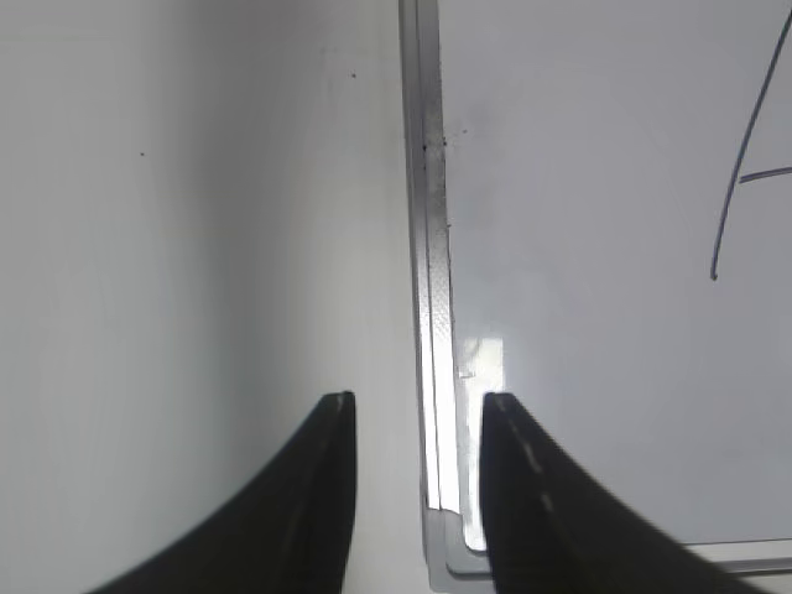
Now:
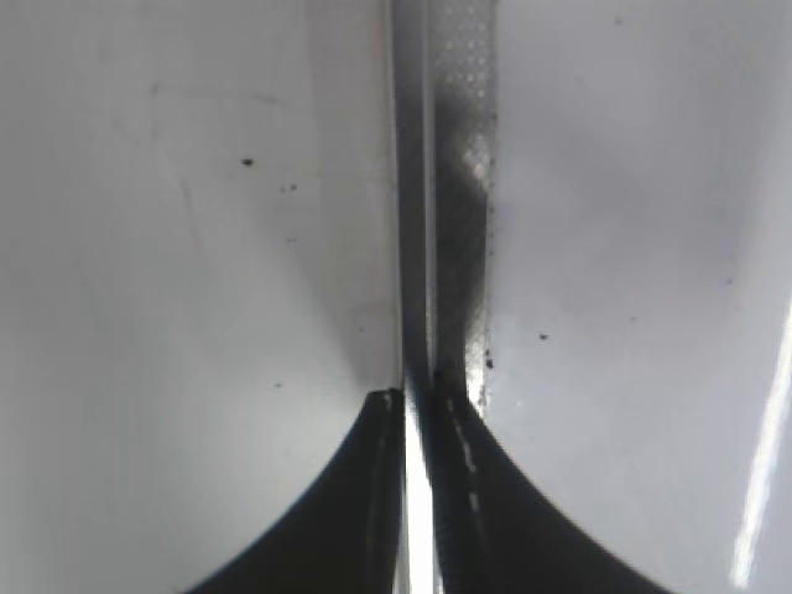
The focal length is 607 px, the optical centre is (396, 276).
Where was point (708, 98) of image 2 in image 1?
[520, 47]
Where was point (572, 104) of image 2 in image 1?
[470, 49]
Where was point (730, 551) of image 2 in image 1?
[566, 257]
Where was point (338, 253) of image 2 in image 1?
[385, 109]
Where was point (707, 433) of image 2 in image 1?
[543, 191]
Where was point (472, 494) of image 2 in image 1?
on the gripper
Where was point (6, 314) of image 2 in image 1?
[255, 135]
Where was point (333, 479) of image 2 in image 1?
on the gripper
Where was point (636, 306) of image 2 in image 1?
[504, 130]
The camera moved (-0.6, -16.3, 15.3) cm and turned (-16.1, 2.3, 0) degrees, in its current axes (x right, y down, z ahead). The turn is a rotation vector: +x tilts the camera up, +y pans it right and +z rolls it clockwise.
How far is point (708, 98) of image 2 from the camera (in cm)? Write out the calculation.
Same point in image 1: (520, 47)
Lens distortion: small
Corrected for the turn = (520, 47) rotated by (16.1, -2.3, 0) degrees = (513, -175)
Shift in y = -175 - 98 = -273 px
Pixels from centre = -175 - 276 = -451 px
Depth = (focal length × move down - pixels from centre × move ahead) / shift = (607 × (-16.3) - (-451) × 15.3) / (-273) = (-9894.1 - (-6900.3)) / (-273) = -2993.8 / (-273) = 11.0 cm
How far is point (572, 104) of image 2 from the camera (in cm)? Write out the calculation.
Same point in image 1: (470, 49)
Lens distortion: small
Corrected for the turn = (470, 49) rotated by (16.1, -2.3, 0) degrees = (455, -173)
Shift in y = -173 - 104 = -277 px
Pixels from centre = -173 - 276 = -449 px
Depth = (focal length × move down - pixels from centre × move ahead) / shift = (607 × (-16.3) - (-449) × 15.3) / (-277) = (-9894.1 - (-6869.7)) / (-277) = -3024.4 / (-277) = 10.9 cm
